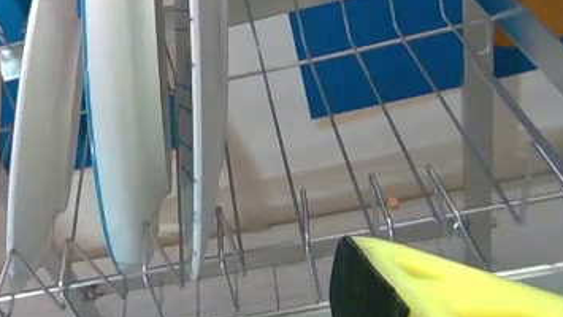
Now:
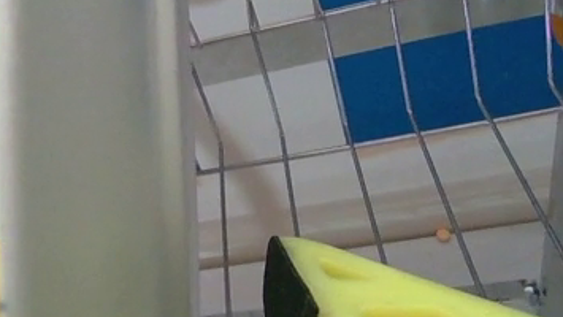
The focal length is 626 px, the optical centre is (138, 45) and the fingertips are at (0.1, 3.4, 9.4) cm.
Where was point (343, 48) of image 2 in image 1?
[305, 2]
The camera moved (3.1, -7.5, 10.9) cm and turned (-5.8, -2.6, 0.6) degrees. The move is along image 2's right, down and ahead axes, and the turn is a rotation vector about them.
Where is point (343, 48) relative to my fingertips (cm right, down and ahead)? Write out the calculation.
Match in image 1: (305, 2)
Lens distortion: small
Without the rotation = (305, 2) rotated by (5.8, 2.6, -0.6) degrees = (337, -65)
Shift in y = -65 − 48 = -113 px
Pixels from centre = -65 − 45 = -110 px
Depth = (focal length × move down − pixels from centre × move ahead) ÷ shift = (626 × (-7.5) − (-110) × 10.9) ÷ (-113) = (-4695 − (-1199)) ÷ (-113) = -3496 ÷ (-113) = 30.9 cm
Right of the camera = (x − centre x) × depth ÷ focal length = (343 − 138) × 30.9 ÷ 626 = 10.1 cm
Down from the camera = (y − centre y) × depth ÷ focal length = (48 − 45) × 30.9 ÷ 626 = 0.1 cm
From the fingertips = (right, down, depth) − fingertips = (10.1, 0.1, 30.9) − (0.1, 3.4, 9.4) = (10.0, -3.3, 21.5) cm
Between the fingers? no
